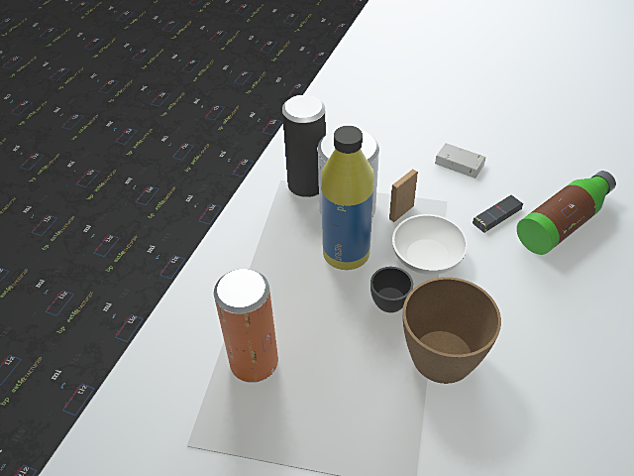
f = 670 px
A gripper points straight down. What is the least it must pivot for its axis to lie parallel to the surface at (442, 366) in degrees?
9°
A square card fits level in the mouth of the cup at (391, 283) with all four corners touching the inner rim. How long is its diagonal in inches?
1.7 inches
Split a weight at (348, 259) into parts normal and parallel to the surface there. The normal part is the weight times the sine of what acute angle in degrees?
0°
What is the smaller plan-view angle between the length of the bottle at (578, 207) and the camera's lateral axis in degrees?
40°
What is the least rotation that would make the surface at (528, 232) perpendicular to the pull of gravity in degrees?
90°
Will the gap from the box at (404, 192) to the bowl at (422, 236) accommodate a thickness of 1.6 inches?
No
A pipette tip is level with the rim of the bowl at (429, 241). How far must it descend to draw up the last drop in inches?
1.0 inches
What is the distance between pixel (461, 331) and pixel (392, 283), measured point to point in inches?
3.9 inches
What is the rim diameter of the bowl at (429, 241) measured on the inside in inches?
3.3 inches
